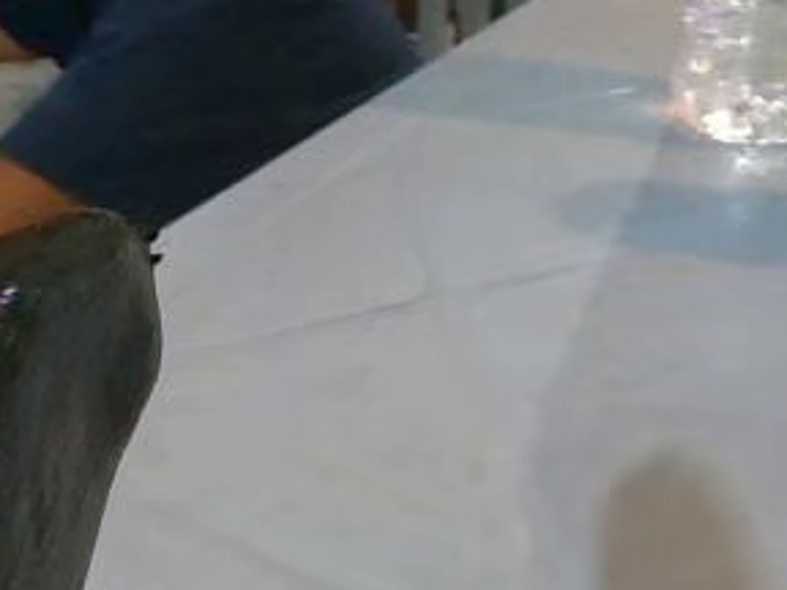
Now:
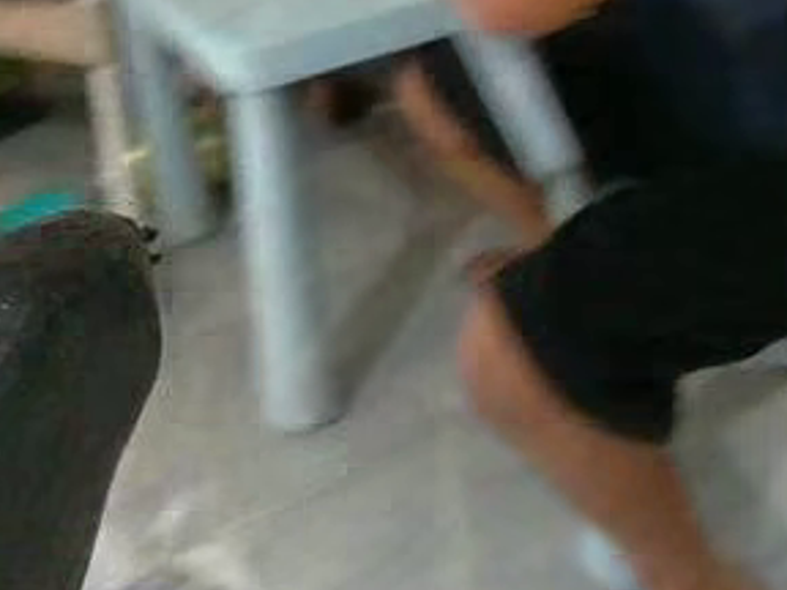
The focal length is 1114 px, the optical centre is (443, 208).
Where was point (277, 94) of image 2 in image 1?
out of view
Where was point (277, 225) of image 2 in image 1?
out of view
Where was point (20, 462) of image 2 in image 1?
on the gripper
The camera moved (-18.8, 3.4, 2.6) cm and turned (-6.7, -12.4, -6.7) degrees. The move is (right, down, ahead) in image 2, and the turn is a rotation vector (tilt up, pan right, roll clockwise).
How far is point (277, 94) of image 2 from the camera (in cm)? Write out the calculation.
Same point in image 1: out of view, so can't triangulate
Depth by eye ≈ 97.8 cm
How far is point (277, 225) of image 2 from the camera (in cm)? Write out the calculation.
Same point in image 1: out of view, so can't triangulate
Depth by eye ≈ 105.1 cm
